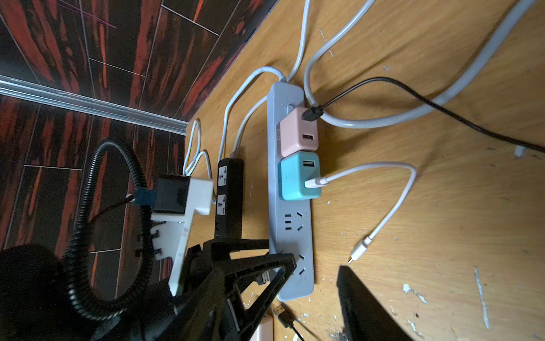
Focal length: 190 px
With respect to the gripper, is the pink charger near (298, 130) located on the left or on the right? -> Right
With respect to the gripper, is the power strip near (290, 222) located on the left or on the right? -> Right
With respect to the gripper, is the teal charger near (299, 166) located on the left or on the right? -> Right
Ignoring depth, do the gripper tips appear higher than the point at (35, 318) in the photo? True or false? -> True
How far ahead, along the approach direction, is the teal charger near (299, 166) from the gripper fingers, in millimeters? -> 98 millimeters
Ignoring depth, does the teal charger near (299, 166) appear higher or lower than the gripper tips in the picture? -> Higher
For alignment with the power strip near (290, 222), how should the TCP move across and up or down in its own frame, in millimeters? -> 15 millimeters to the right, then 54 millimeters down
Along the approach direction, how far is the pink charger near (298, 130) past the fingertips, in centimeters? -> 11.5 centimeters
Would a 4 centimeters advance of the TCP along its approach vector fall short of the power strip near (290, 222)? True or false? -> True
